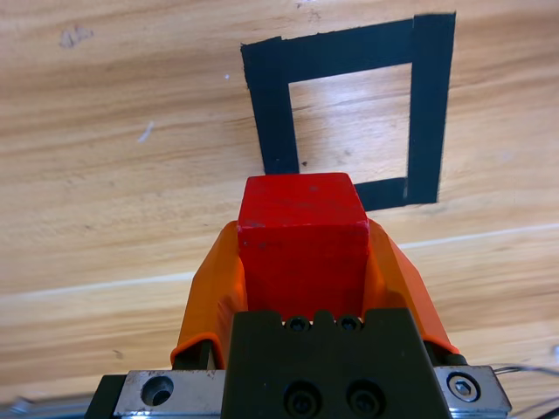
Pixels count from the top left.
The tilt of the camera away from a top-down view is 29 deg.
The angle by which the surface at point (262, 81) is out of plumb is 90 deg.
